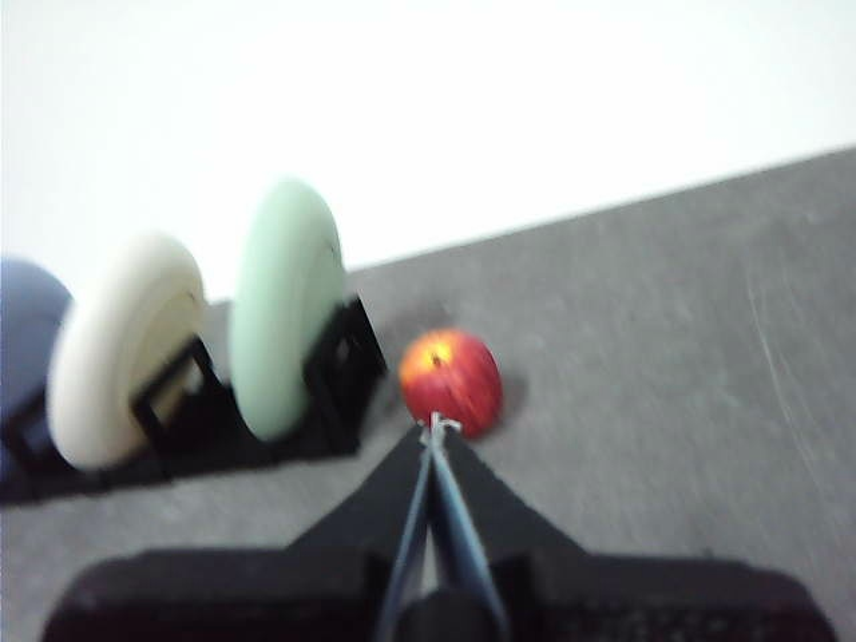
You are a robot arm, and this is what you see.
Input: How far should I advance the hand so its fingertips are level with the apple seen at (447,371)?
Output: 9.8 inches
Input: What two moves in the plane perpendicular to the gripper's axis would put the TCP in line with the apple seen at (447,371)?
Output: right by 0.3 inches, then down by 4.2 inches
